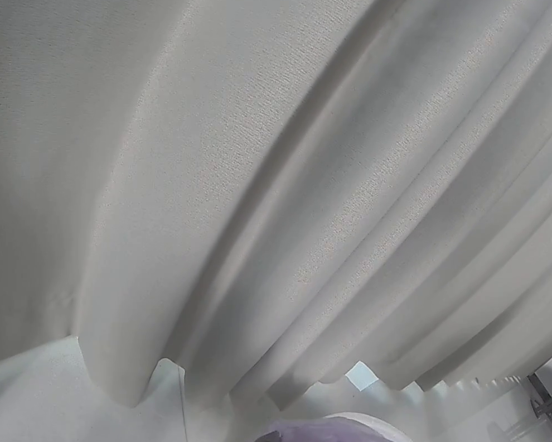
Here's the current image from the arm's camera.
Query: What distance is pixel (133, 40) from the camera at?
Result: 21.9 cm
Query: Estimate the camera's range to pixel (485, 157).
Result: 26.1 cm
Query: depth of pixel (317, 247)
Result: 26.4 cm
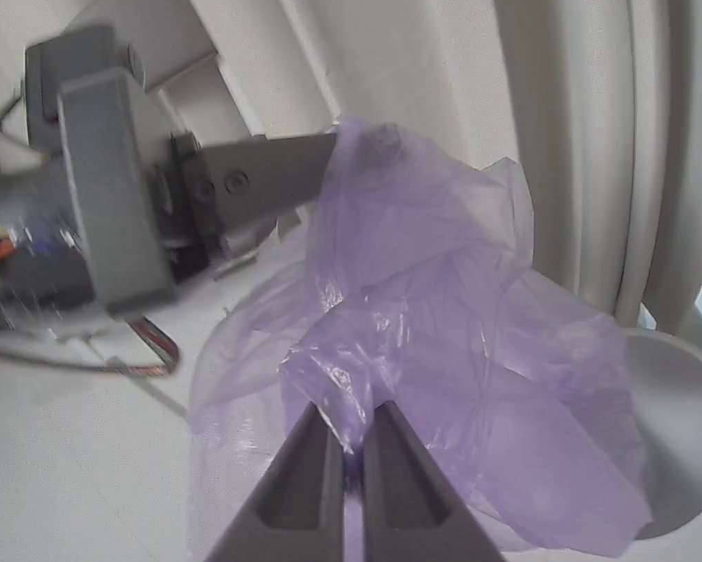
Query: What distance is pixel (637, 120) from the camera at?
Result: 27.8 cm
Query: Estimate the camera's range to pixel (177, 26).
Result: 47.2 cm
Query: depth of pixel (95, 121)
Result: 5.7 cm
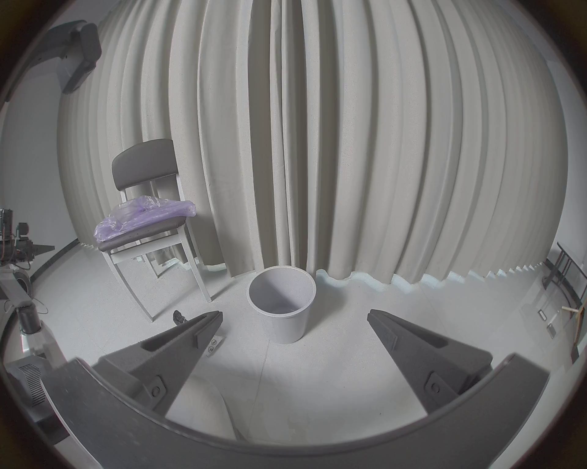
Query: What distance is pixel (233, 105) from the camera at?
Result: 49.7 cm
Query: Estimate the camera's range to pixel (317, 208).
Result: 61.1 cm
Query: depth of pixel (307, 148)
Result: 54.0 cm
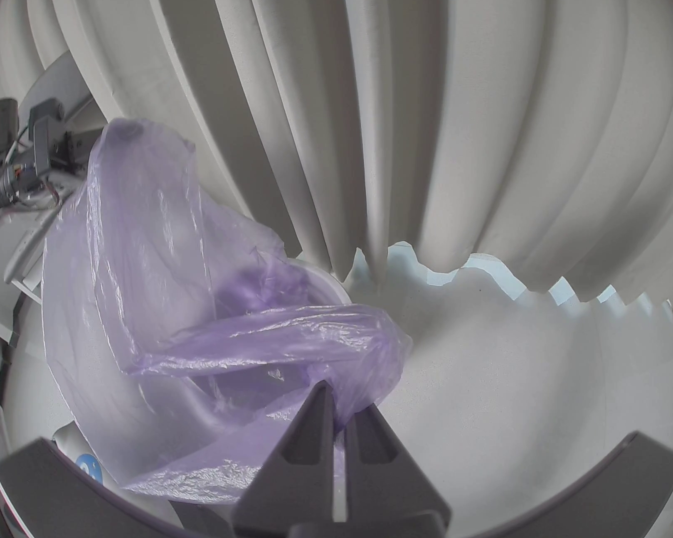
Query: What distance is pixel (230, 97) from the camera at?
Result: 25.4 cm
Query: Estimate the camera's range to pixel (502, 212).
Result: 37.4 cm
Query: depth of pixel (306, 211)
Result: 38.0 cm
